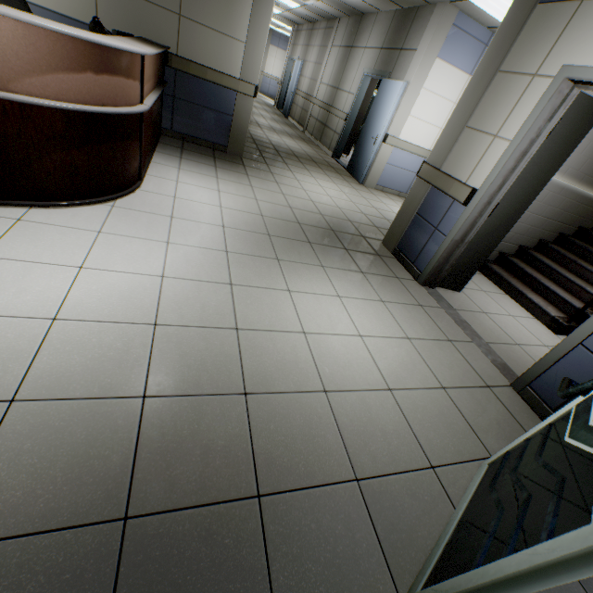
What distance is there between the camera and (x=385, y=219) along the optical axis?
5.36m

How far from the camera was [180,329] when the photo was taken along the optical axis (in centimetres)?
185

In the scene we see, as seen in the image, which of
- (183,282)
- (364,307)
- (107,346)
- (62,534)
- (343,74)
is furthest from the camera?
(343,74)

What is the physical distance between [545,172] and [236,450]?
11.9 ft

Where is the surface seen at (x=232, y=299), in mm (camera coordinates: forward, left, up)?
(2229, 484, -24)

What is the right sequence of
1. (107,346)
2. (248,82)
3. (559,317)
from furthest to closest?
(248,82) → (559,317) → (107,346)

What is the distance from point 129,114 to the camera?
2.49 meters

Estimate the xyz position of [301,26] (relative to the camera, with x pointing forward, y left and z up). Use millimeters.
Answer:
(12516, -215, 11401)

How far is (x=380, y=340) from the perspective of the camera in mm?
2426

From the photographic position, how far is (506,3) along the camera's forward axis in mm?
4438

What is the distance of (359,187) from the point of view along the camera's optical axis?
6734mm

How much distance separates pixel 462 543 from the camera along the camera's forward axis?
3.82 feet

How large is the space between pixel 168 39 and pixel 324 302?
4.62 meters

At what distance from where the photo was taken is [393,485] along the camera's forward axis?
150 centimetres

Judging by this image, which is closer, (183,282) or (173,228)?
(183,282)

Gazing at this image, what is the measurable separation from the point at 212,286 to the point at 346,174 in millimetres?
6253

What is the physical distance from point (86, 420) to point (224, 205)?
9.14ft

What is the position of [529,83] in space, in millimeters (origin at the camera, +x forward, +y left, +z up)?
(2627, -2065, 1884)

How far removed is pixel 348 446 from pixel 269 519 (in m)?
0.55

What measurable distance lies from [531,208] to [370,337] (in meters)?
3.72

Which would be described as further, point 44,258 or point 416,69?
point 416,69

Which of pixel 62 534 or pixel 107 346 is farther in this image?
pixel 107 346

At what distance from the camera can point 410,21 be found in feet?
19.9
